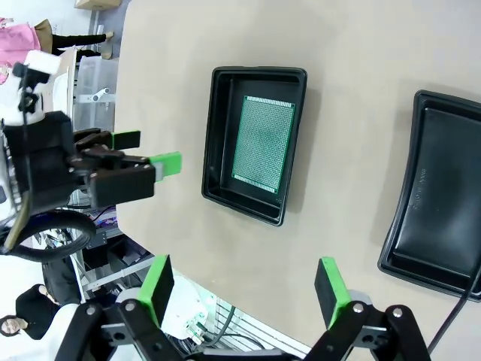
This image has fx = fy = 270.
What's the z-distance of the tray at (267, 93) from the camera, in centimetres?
About 33.8 centimetres from the camera.
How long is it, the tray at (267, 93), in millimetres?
I make the tray at (267, 93) about 191 millimetres.
